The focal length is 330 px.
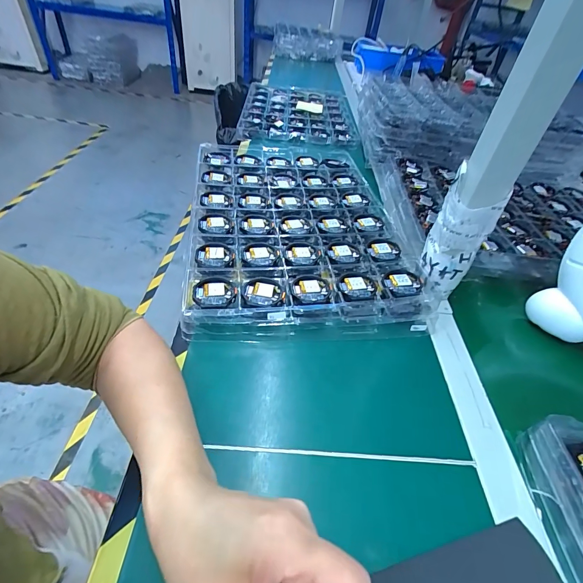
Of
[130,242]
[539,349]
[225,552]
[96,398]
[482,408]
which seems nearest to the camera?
[225,552]

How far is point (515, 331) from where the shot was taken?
48.3 centimetres

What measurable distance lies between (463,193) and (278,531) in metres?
0.360

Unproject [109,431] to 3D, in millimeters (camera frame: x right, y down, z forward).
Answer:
(-557, 429, 1022)

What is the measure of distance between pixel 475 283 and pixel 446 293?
106mm

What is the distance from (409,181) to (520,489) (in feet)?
1.660

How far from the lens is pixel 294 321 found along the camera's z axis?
37.6 cm

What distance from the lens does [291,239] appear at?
482mm

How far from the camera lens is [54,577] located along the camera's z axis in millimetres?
287

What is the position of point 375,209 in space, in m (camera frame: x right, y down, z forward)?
(0.139, -0.135, 0.552)

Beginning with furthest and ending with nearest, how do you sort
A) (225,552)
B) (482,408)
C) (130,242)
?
(130,242) → (482,408) → (225,552)

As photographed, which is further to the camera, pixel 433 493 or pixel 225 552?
pixel 433 493

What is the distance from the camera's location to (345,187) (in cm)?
61.2

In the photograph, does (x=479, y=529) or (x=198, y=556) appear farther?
(x=479, y=529)

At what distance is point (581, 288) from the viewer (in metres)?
0.394

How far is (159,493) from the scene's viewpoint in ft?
0.618

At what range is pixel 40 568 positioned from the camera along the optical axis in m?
0.284

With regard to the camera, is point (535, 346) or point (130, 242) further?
point (130, 242)

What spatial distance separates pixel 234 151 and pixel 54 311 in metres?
0.519

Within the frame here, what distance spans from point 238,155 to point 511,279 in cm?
52.8

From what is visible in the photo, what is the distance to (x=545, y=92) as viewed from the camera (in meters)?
0.283

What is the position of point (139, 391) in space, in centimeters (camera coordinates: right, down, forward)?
(-11.4, 7.5, 25.0)

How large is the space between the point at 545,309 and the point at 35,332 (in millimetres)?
535
